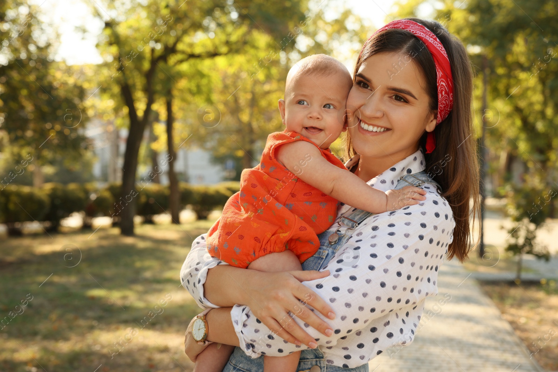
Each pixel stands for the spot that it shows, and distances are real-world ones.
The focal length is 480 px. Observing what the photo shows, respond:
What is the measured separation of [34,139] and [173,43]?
525 cm

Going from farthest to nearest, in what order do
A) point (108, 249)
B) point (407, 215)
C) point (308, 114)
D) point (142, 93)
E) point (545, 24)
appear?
1. point (142, 93)
2. point (108, 249)
3. point (545, 24)
4. point (308, 114)
5. point (407, 215)

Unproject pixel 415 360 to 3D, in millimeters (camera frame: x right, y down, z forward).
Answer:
(1690, 2168, 5926)

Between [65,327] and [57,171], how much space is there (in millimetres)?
31676

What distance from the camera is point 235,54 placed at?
14.6 metres

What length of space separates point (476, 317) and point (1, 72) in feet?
33.1

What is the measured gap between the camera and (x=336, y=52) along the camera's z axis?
19.6 meters

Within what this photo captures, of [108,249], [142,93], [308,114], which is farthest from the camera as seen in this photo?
[142,93]

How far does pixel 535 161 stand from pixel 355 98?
910 inches

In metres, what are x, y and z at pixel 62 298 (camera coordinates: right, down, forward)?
(-3.68, 1.91, 8.13)

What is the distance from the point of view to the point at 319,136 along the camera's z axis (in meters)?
1.97

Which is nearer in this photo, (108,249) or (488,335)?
(488,335)

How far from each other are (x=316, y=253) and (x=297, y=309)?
31 centimetres

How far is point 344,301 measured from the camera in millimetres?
1505

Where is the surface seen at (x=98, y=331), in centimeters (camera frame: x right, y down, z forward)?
(-247, 199, 654)

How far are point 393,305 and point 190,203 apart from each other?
20.6 metres

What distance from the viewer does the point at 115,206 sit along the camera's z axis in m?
16.8

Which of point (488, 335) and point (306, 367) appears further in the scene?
point (488, 335)

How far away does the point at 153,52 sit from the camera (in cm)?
1440

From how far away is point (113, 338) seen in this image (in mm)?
6238

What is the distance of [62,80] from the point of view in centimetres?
1173

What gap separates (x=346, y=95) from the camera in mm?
2021

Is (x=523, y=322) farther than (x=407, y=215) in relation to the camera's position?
Yes
